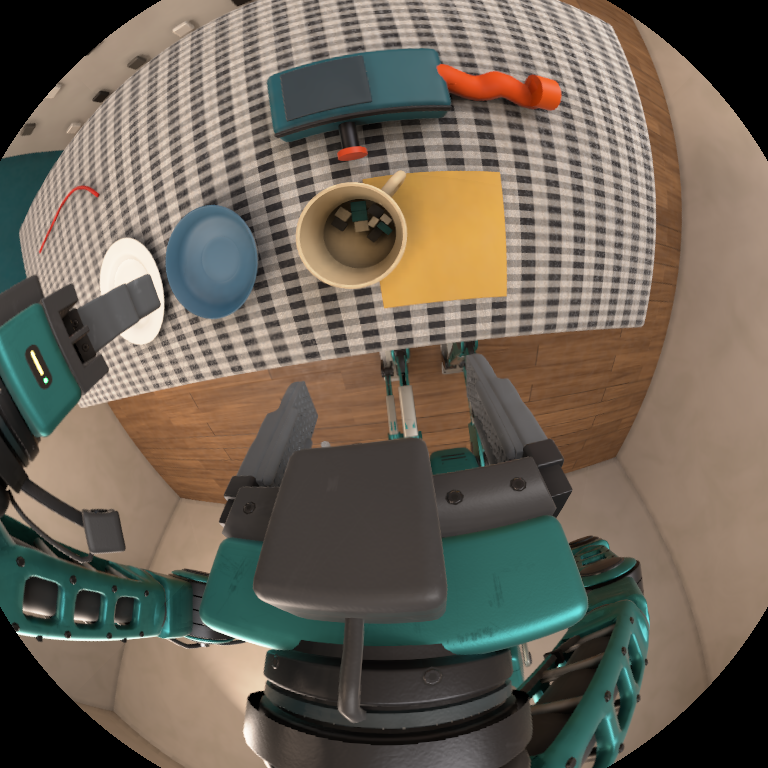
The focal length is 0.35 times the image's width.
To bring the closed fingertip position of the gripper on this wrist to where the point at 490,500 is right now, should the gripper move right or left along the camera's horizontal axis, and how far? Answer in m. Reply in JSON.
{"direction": "right", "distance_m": 0.025}

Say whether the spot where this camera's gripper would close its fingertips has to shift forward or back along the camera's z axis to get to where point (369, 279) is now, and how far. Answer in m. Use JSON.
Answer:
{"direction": "forward", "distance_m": 0.107}

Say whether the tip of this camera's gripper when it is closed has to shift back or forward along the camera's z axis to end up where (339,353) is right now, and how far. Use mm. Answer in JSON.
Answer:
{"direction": "forward", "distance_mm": 266}

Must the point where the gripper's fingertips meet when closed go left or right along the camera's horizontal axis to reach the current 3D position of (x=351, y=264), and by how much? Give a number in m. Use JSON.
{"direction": "left", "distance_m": 0.046}

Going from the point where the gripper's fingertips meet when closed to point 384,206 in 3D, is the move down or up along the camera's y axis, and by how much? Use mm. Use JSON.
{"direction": "up", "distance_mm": 224}

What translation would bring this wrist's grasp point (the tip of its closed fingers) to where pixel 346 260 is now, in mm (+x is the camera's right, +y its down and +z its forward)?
(-53, -171, 179)

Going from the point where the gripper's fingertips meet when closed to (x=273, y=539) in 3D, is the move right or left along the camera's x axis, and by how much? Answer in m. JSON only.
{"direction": "left", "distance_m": 0.021}

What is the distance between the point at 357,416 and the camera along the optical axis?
143.2 centimetres

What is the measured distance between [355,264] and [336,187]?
14.1 centimetres

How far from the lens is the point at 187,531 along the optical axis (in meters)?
1.779

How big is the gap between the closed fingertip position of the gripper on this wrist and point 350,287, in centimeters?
14.6

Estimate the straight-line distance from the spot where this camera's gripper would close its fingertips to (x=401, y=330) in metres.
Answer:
0.259

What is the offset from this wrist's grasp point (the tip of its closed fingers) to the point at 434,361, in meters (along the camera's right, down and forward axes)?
(0.237, -0.109, 1.089)

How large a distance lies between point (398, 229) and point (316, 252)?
99mm

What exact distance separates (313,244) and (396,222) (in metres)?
0.101

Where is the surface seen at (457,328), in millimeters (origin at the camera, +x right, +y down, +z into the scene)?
(114, -86, 399)

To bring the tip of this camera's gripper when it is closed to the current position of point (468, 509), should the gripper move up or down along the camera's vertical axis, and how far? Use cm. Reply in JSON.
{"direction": "down", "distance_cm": 2.9}

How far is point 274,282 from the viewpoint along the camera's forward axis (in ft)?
1.170

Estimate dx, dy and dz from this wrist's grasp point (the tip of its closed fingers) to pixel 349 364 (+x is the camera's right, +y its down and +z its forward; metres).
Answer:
(-0.165, -0.094, 1.098)

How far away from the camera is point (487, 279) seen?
1.152ft
